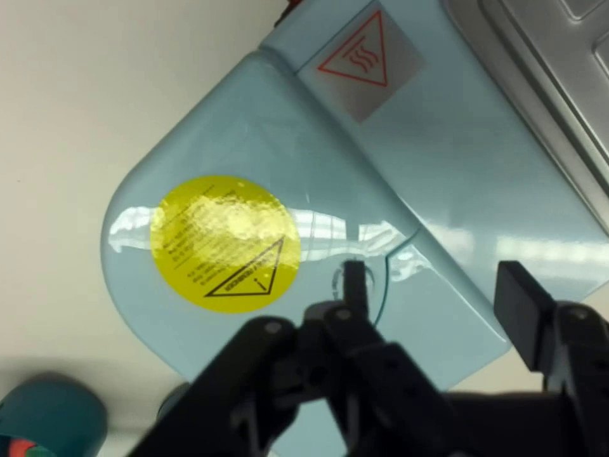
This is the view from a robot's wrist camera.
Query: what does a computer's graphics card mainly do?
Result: it renders the images and video that get shown on the screen.
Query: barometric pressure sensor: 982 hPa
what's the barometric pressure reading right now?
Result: 982 hPa
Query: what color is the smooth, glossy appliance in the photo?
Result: it's a pale blue.
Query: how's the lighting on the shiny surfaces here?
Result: bright, with some glare and reflections
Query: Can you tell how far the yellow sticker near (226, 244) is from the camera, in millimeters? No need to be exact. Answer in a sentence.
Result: The camera sees the yellow sticker near (226, 244) at a depth of 203 millimeters.
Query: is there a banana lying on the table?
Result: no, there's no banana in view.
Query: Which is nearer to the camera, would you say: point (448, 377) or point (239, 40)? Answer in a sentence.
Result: Of the two, point (448, 377) and point (239, 40), the one nearest the camera is point (448, 377).
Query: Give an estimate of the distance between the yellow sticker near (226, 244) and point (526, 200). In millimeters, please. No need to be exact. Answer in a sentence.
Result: The segment joining the yellow sticker near (226, 244) and point (526, 200) has a length of 130 millimeters.
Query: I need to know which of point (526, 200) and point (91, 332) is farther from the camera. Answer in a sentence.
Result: Of point (526, 200) and point (91, 332), the one sitting further away is point (91, 332).
